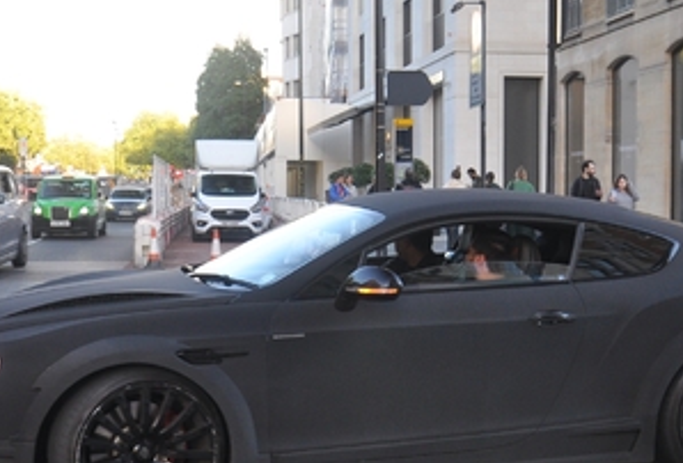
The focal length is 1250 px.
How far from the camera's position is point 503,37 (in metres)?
39.5

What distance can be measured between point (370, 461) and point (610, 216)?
5.69 ft

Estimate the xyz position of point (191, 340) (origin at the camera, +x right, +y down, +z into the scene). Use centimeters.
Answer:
(-64, 47, 531)

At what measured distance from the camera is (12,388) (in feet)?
17.1

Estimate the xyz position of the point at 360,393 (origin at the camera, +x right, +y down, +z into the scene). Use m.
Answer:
(0.09, 0.71, 5.44)

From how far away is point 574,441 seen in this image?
575cm

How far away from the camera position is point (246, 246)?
6621 mm

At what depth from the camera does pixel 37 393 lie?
5196 millimetres

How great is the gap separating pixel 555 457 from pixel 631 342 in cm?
64

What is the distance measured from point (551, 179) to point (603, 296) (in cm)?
1656

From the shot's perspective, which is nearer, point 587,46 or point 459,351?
point 459,351

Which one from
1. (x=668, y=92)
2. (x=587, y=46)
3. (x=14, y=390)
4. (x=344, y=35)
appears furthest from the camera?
(x=344, y=35)

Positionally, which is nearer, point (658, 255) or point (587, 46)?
point (658, 255)

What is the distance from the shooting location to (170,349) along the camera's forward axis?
208 inches

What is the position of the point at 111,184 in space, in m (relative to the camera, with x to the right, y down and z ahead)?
(-11.09, -2.25, 60.25)

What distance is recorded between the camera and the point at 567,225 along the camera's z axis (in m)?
5.98

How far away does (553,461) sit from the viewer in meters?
5.73

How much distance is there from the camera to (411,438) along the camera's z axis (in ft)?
18.1

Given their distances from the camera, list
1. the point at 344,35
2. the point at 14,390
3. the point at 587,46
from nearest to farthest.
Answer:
the point at 14,390, the point at 587,46, the point at 344,35

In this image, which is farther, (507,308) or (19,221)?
(19,221)

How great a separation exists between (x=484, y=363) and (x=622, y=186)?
53.9 ft

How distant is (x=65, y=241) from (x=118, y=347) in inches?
1222

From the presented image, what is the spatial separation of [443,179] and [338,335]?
35.2 meters
